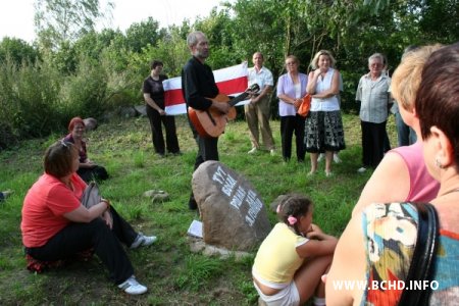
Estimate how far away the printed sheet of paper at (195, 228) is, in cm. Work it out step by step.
Opposite edges: (194, 219), (195, 237)
Physical size ≈ 18.2 cm
Apparent size = √((195 - 194)² + (237 - 219)²) = 18 px
Focal length ≈ 420 px
Distance from the camera = focal length × physical size / apparent size = 420 × 18.2 / 18 = 424.7 cm
